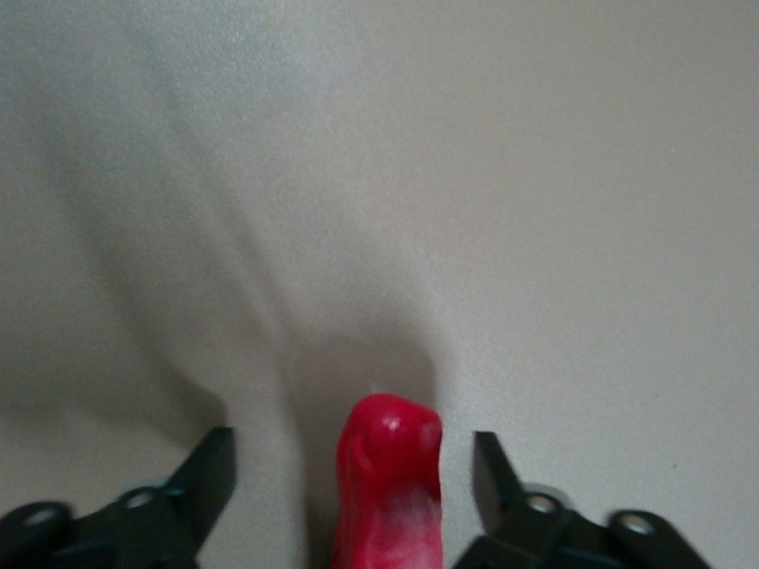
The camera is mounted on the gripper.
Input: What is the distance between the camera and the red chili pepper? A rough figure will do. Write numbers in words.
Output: twelve centimetres
